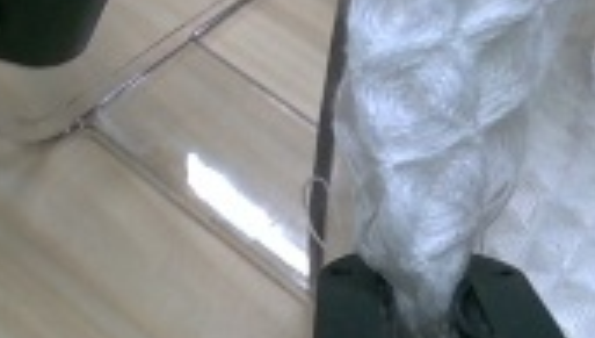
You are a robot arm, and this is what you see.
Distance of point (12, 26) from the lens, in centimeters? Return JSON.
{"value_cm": 13.6}

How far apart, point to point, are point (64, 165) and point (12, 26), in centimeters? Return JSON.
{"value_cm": 6.6}

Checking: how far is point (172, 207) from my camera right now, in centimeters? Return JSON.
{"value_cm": 19.1}

